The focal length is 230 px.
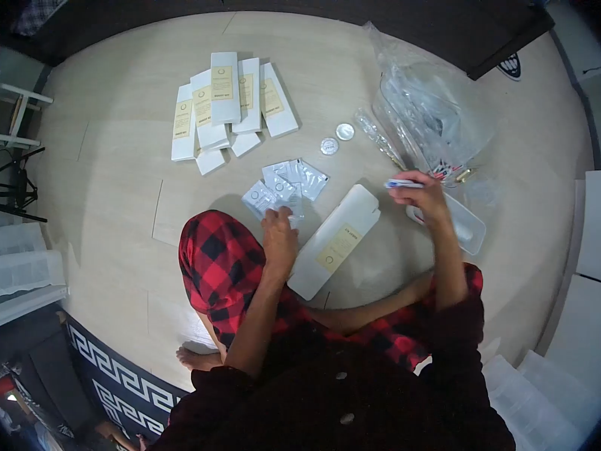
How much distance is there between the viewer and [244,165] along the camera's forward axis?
48.3 centimetres

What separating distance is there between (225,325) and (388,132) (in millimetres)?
518

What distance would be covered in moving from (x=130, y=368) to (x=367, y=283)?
0.836 meters

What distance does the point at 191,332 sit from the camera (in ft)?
1.683

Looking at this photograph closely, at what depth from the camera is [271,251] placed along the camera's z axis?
40.1cm

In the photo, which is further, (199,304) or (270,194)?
(270,194)

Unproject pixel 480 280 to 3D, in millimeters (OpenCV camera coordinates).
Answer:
(398, 119, 385)

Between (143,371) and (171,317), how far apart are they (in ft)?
1.032

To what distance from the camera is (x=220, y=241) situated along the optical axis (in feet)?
1.303

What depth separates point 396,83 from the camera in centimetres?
36.0

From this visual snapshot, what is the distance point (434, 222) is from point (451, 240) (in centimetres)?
4.2

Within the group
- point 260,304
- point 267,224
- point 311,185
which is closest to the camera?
point 260,304

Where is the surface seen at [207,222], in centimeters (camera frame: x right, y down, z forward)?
(-17.1, -0.6, 40.3)

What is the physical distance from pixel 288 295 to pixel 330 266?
0.108 meters

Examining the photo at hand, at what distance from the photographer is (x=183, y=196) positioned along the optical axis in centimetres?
49.0

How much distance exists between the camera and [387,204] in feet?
1.616

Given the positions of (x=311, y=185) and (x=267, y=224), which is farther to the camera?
(x=311, y=185)

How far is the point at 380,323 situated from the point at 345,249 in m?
0.168

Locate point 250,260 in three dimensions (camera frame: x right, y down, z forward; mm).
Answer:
(-94, 64, 420)

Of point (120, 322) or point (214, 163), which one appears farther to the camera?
point (120, 322)

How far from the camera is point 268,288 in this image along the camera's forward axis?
1.207ft

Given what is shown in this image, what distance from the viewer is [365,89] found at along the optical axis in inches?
18.15

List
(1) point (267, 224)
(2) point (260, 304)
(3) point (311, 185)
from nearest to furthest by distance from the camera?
(2) point (260, 304), (1) point (267, 224), (3) point (311, 185)
